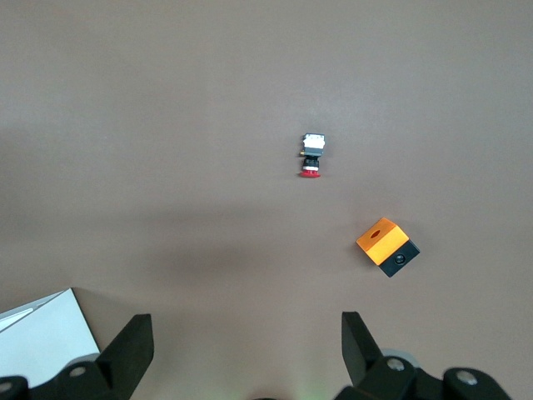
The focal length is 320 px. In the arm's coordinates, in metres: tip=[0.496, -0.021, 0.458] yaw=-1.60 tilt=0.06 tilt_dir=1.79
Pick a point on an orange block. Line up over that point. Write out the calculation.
Orange block: pixel (385, 245)
Spot straight below the gripper: (273, 201)
Gap right in the picture ≈ 0.194 m
Gap up in the picture ≈ -0.068 m
Picture right, in the arm's axes = (cos(yaw), sin(yaw)) = (cos(-1.60), sin(-1.60)) = (-0.029, -1.000)
Picture up, in the arm's axes = (-sin(yaw), cos(yaw)) = (1.000, -0.029)
Move = gap right × picture right + gap up × picture up = 0.194 × (-0.029, -1.000) + (-0.068) × (1.000, -0.029) = (-0.074, -0.192) m
Target = tip + move = (0.496, -0.021) + (-0.074, -0.192) = (0.422, -0.213) m
Length of the move = √((-0.074)² + (-0.192)²) = 0.206 m
Lined up before moving (within 0.02 m)? 0.206 ≥ 0.02, so no
